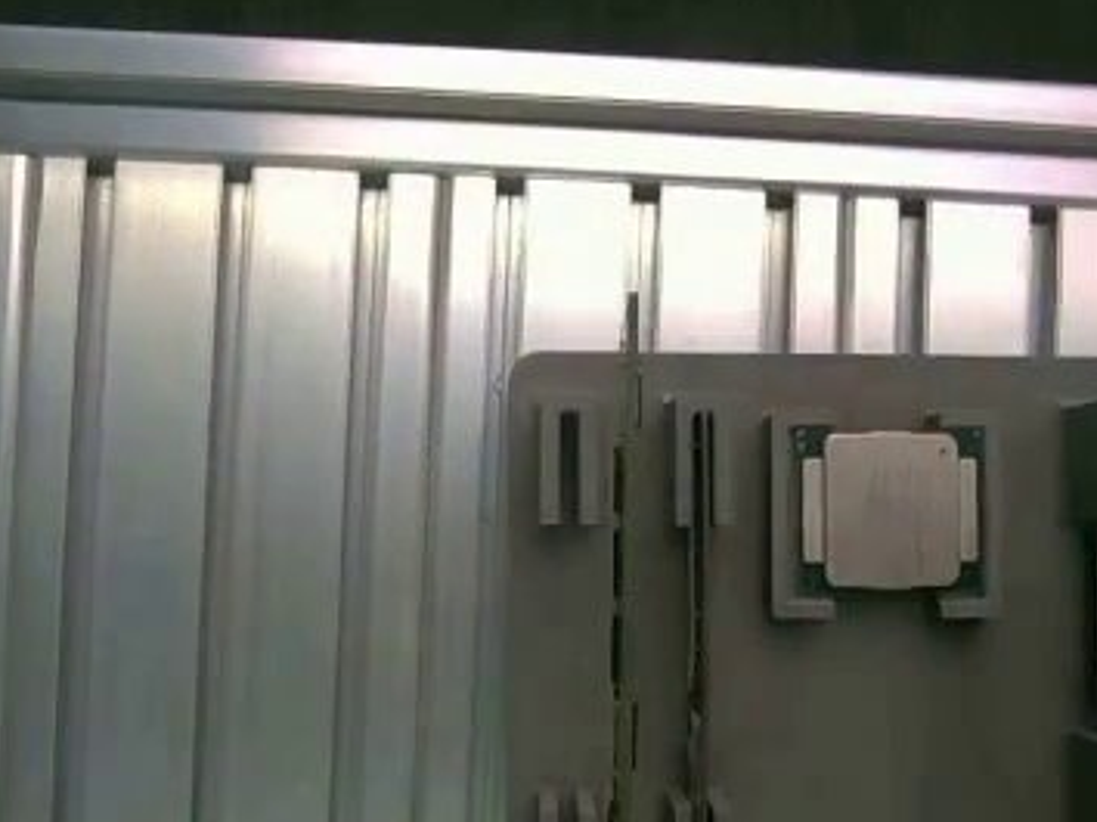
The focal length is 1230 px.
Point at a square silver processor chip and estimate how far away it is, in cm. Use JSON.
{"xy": [890, 479], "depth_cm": 33.8}
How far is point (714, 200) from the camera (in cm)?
36.1
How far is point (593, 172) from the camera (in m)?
0.36
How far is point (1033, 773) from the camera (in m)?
0.35
